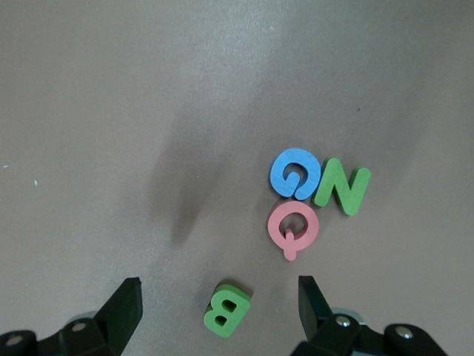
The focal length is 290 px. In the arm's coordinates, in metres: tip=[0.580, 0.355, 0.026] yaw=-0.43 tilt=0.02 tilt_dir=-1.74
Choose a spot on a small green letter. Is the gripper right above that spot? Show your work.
Small green letter: pixel (229, 305)
Spot straight below the gripper: (221, 263)
Gap right in the image ≈ 0.005 m
Gap up in the image ≈ -0.028 m
Image right, in the arm's axes = (cos(yaw), sin(yaw)) = (cos(-0.43), sin(-0.43)) = (0.909, -0.417)
Image up, in the arm's axes = (-sin(yaw), cos(yaw)) = (0.417, 0.909)
Move = gap right × image right + gap up × image up = 0.005 × (0.909, -0.417) + (-0.028) × (0.417, 0.909) = (-0.007, -0.028) m
Target = tip + move = (0.580, 0.355) + (-0.007, -0.028) = (0.573, 0.327) m
Distance to move = √((-0.007)² + (-0.028)²) = 0.029 m
Lined up (within 0.02 m)? 0.029 ≥ 0.02, so no
